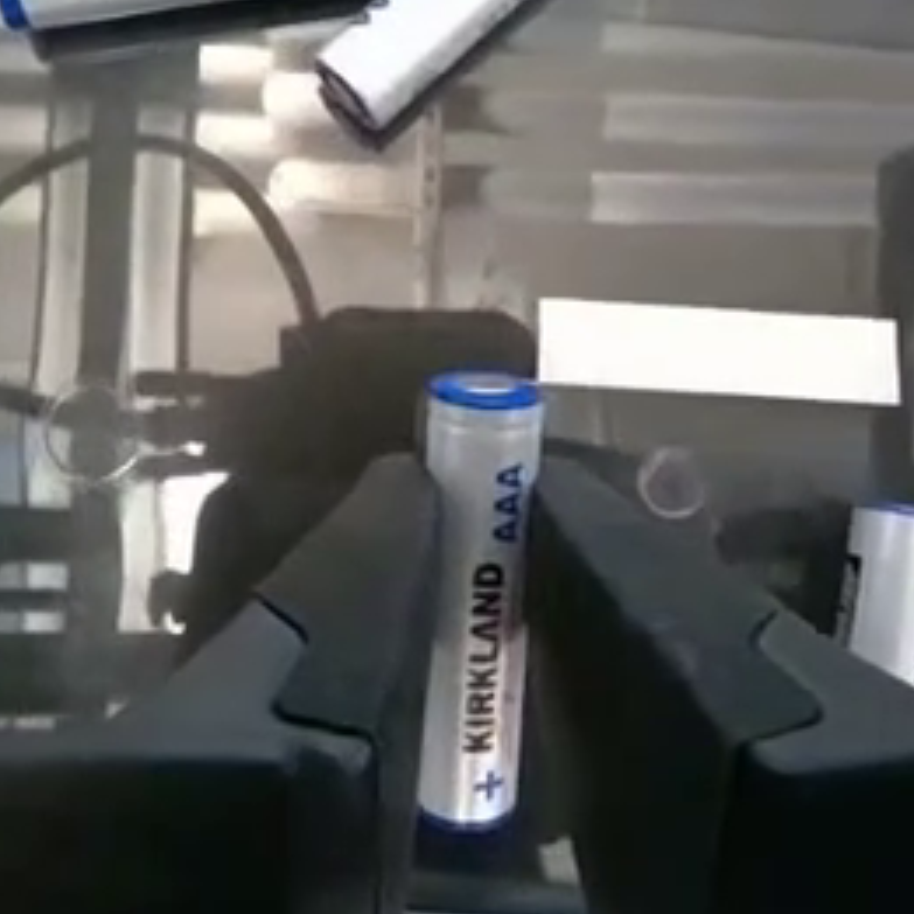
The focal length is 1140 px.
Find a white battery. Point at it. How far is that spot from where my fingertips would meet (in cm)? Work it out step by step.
Where the fingertips would meet: pixel (482, 520), depth ≈ 11.0 cm
White battery: pixel (471, 523), depth ≈ 10.2 cm
Ahead = object depth - fingertip depth = 10.2 - 11.0 = -0.8 cm
Right of the fingertips ≈ -0.2 cm
Down from the fingertips ≈ -0.1 cm
Total distance = sqrt(ahead^2 + right^2 + down^2) = sqrt((-0.8)^2 + (-0.2)^2 + (-0.1)^2) = 0.8 cm
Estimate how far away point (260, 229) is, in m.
0.125
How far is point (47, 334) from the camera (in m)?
0.123
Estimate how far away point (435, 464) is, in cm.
10.4
